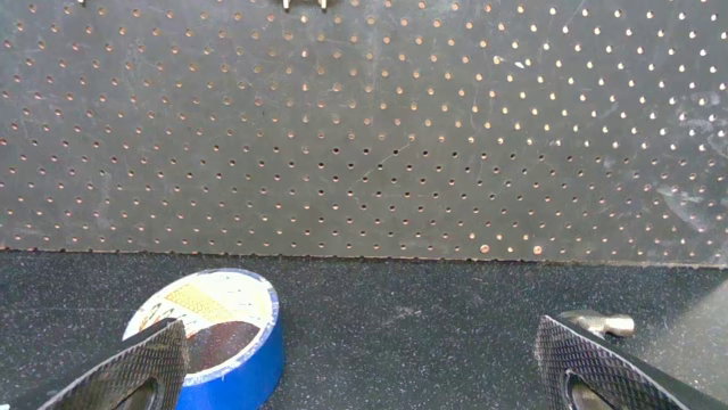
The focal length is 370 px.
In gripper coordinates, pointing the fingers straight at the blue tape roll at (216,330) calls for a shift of 4in to the left and 5in down.
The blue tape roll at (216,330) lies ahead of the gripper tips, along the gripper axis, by 5in.
